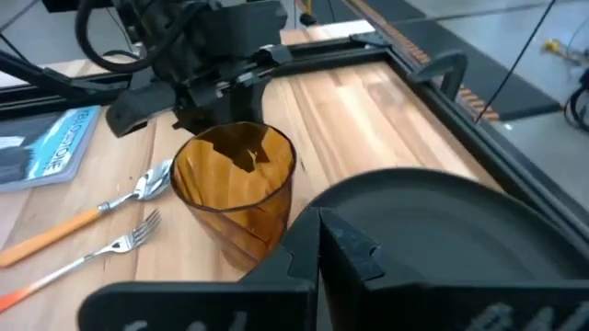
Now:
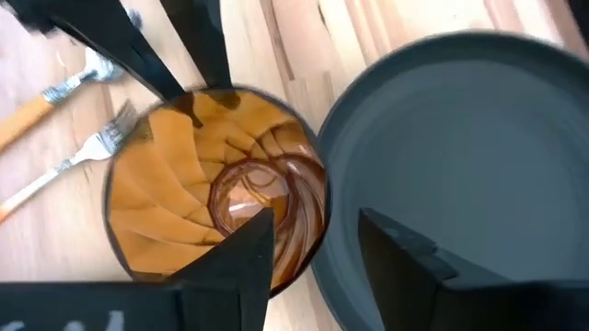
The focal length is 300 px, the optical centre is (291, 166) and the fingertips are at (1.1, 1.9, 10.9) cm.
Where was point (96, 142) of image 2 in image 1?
[122, 240]
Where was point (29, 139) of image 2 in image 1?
[73, 237]
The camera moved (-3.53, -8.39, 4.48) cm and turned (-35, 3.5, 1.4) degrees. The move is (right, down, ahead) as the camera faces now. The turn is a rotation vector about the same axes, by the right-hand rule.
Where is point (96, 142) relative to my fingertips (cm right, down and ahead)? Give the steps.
In image 1: (122, 240)
Lens distortion: small
Corrected for the turn = (122, 240) rotated by (35, -3.5, -1.4) degrees = (89, 54)
Parallax in y = 54 - 142 = -88 px
Pixels from centre = 54 - 166 = -112 px
Depth = (focal length * move down - pixels from centre * move ahead) / parallax = (300 * (-8.39) - (-112) * 4.48) / (-88) = (-2517 - (-501.76)) / (-88) = -2015.24 / (-88) = 22.9 cm
Right of the camera ≈ -15.0 cm
Down from the camera ≈ -1.8 cm
Offset = (right, down, depth) - fingertips = (-15.0, -1.8, 22.9) - (1.1, 1.9, 10.9) = (-16.1, -3.7, 12.0) cm
Between the fingers? no
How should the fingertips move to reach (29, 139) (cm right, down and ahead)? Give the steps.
In image 1: (73, 237)
Lens distortion: small
Corrected for the turn = (73, 237) rotated by (35, -3.5, -1.4) degrees = (33, 52)
Parallax in y = 52 - 139 = -87 px
Pixels from centre = 52 - 166 = -114 px
Depth = (focal length * move down - pixels from centre * move ahead) / parallax = (300 * (-8.39) - (-114) * 4.48) / (-87) = (-2517 - (-510.72)) / (-87) = -2006.28 / (-87) = 23.1 cm
Right of the camera ≈ -20.4 cm
Down from the camera ≈ -2.1 cm
Offset = (right, down, depth) - fingertips = (-20.4, -2.1, 23.1) - (1.1, 1.9, 10.9) = (-21.5, -4.0, 12.2) cm
Between the fingers? no
